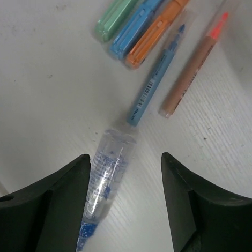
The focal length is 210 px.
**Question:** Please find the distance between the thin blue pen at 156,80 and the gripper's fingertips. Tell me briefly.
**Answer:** The thin blue pen at 156,80 is 8.1 centimeters away.

